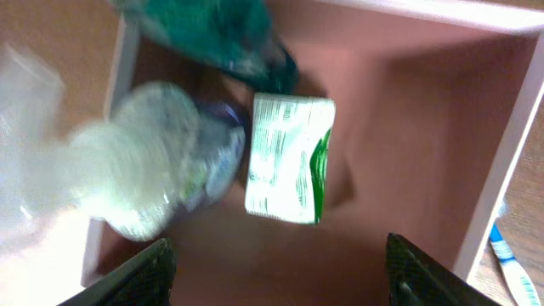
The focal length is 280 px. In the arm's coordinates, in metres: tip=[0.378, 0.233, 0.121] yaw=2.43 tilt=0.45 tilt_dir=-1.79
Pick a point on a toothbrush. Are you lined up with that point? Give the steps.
Toothbrush: pixel (516, 276)
Going straight down, the gripper lands at: (302, 196)
Offset right in the picture ≈ 0.139 m
Offset up in the picture ≈ -0.049 m
Picture right, in the arm's axes = (cos(yaw), sin(yaw)) = (cos(2.43), sin(2.43)) = (-0.757, 0.653)
Picture up, in the arm's axes = (-sin(yaw), cos(yaw)) = (-0.653, -0.757)
Move = offset right × picture right + offset up × picture up = 0.139 × (-0.757, 0.653) + (-0.049) × (-0.653, -0.757) = (-0.073, 0.128) m
New position = tip + move = (0.378, 0.233) + (-0.073, 0.128) = (0.305, 0.361) m
Length of the move = √((-0.073)² + 0.128²) = 0.147 m
Lined up (within 0.02 m)? 0.147 ≥ 0.02, so no
